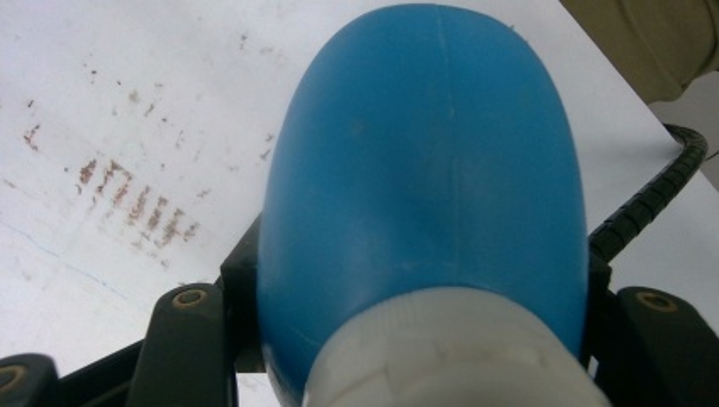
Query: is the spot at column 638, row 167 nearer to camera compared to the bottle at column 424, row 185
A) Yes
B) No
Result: B
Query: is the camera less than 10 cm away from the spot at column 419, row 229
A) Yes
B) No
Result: A
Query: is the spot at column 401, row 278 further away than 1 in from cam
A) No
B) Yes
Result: B
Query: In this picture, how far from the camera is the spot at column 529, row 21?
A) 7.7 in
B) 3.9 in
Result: A
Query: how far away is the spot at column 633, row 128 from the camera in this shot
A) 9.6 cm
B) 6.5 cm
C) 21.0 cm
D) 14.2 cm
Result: C
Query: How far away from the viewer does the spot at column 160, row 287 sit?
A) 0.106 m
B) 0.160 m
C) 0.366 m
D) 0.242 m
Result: D
